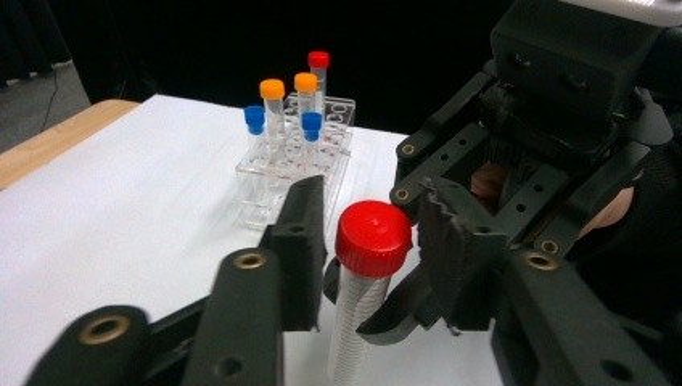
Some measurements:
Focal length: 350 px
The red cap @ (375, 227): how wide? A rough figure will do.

About 2 cm.

